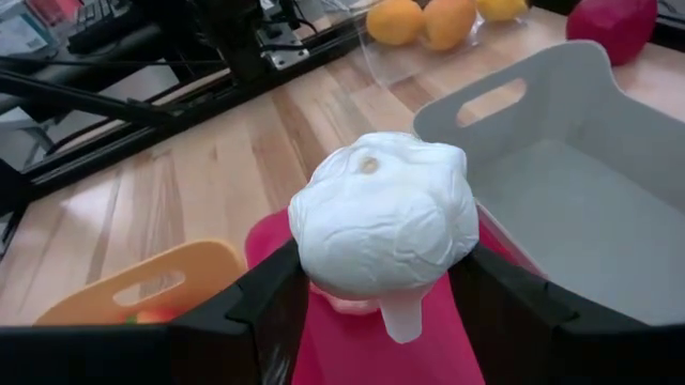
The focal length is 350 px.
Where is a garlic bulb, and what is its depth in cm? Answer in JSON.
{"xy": [381, 212], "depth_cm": 8.5}
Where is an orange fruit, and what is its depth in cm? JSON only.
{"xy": [402, 26], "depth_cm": 42.6}
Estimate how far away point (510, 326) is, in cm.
7.3
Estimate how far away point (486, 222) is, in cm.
16.8
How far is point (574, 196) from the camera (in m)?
0.24
